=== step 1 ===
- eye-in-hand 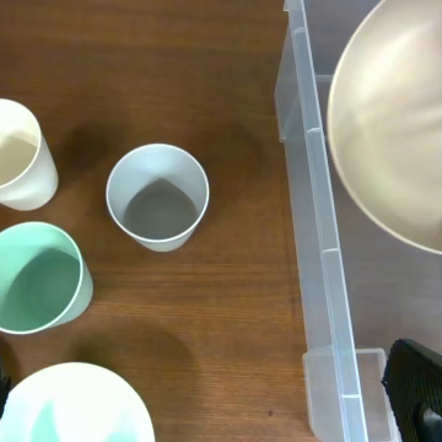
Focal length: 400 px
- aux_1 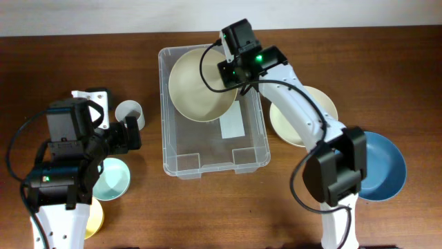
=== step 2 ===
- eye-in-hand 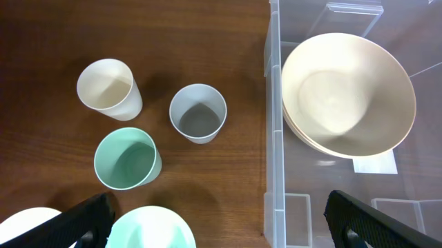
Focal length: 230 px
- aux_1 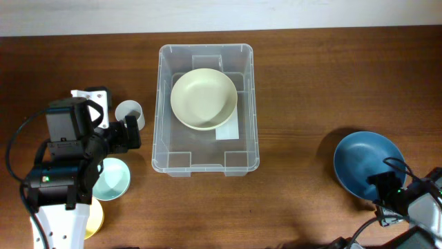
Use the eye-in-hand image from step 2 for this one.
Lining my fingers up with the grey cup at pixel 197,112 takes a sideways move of 0.04 metres to the left.
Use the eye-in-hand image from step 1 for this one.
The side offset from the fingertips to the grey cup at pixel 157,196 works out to 0.04 metres to the left.
